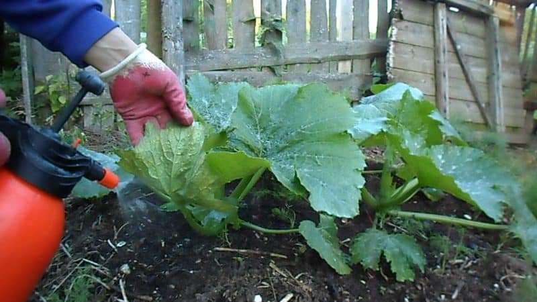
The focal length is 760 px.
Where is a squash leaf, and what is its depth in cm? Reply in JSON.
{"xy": [391, 252], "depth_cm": 141.0}
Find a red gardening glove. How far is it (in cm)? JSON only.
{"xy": [146, 92], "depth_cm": 139.8}
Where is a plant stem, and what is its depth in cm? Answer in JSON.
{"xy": [448, 219], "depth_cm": 153.2}
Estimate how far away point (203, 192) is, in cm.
132.4
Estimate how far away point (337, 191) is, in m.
1.320
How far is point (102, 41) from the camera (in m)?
1.331
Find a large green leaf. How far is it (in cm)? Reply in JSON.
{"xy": [303, 142], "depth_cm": 142.9}
